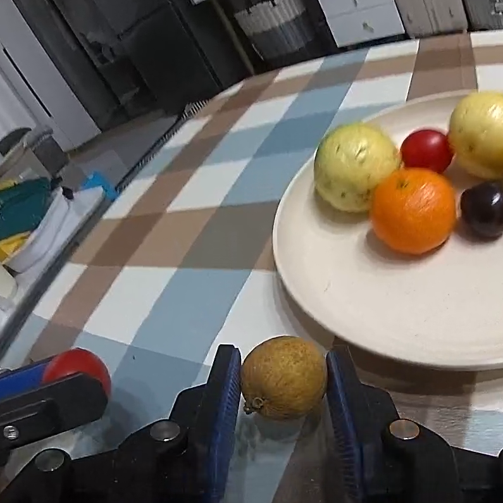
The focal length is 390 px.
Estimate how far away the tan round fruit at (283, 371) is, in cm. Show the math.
True size ≈ 2.7 cm
Edge pixels: (283, 336), (283, 419)
Size in pixels = 419 - 336 = 83 px
Distance from the camera = focal length × true size / size in pixels = 390 × 2.7 / 83 = 12.7 cm
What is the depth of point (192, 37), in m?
1.83
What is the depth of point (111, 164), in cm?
228.2
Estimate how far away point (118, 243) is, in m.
0.34
